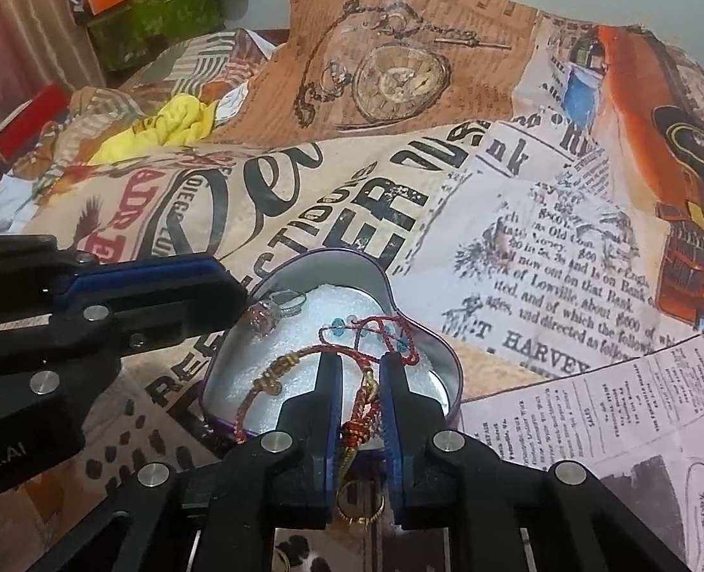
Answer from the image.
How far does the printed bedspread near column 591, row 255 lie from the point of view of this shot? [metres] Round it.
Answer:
0.20 m.
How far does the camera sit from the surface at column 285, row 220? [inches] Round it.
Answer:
10 in.
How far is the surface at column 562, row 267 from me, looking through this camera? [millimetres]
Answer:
202 mm.
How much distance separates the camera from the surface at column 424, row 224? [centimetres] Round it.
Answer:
23 cm.
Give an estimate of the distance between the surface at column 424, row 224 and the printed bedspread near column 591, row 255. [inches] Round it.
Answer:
4 in.
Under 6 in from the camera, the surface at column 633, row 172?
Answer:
No.
